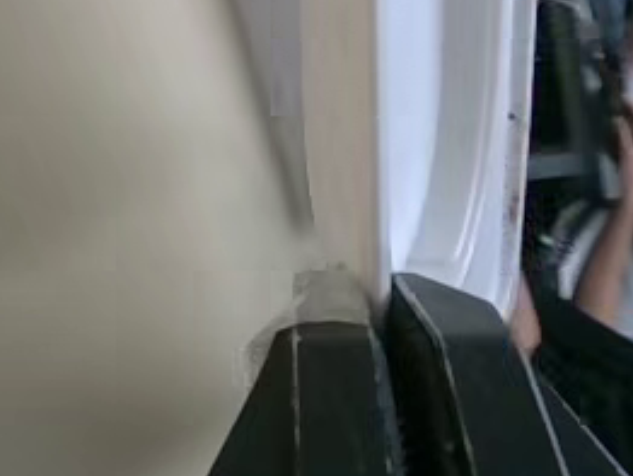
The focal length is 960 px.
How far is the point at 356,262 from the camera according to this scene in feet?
0.299

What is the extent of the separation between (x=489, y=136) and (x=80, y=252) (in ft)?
0.236

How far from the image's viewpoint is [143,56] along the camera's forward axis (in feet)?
0.615

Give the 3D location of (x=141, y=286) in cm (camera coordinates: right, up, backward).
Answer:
(-3.4, -0.9, -18.1)

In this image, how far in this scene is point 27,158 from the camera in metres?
0.155

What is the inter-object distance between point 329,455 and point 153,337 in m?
0.122

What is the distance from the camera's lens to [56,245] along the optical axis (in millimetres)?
160

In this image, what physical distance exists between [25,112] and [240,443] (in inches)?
4.03

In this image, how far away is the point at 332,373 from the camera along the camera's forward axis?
72 millimetres

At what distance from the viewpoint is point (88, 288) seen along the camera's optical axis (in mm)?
167

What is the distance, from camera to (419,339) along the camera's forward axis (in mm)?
79

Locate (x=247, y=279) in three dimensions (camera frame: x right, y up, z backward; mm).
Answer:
(-16, -10, -219)

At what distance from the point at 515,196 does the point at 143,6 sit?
82 millimetres

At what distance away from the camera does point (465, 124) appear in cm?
15.1

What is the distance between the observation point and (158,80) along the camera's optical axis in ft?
0.628

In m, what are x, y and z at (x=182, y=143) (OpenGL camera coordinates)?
(-0.028, 0.020, -0.198)
